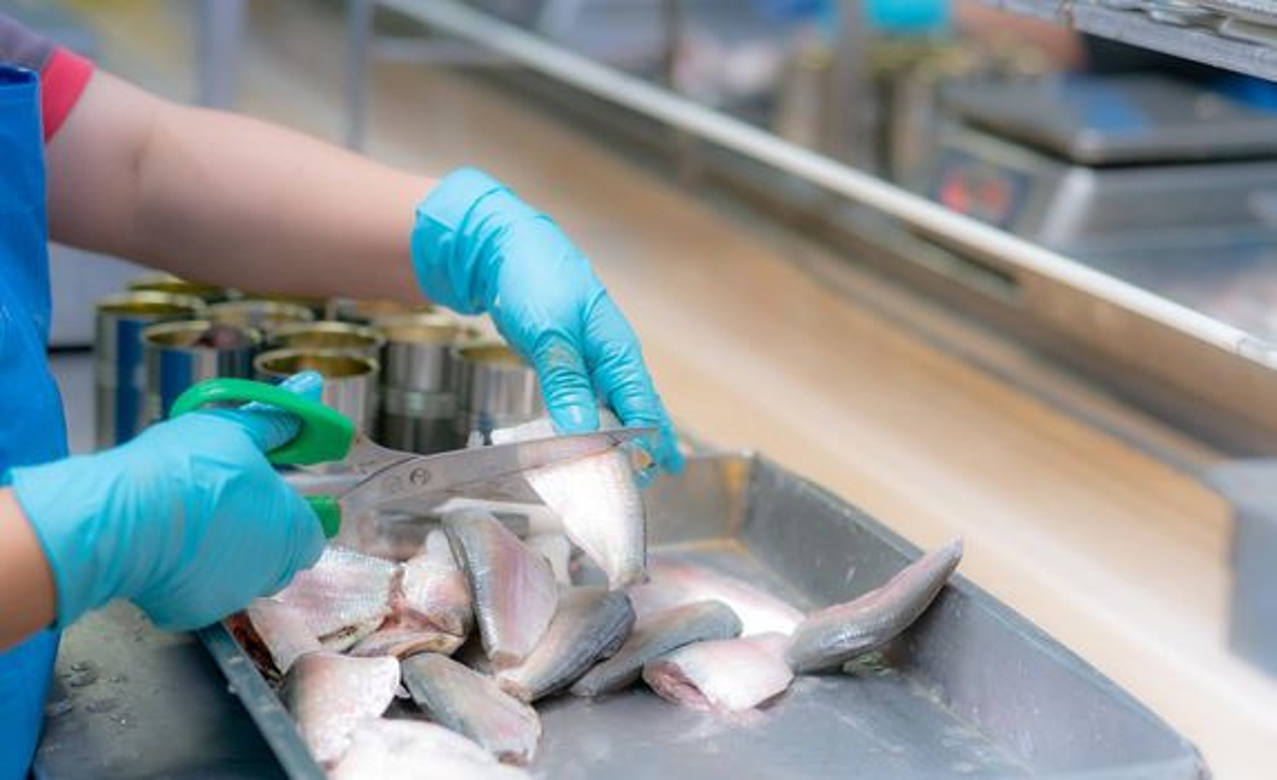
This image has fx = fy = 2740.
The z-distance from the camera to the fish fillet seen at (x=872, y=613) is 1.16 metres.
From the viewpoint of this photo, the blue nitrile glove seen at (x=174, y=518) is 1.02 metres away.
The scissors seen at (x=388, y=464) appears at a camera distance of 1.13 metres.
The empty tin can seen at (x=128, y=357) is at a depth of 1.38 metres.
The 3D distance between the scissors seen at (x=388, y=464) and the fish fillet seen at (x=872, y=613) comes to 0.21 metres.
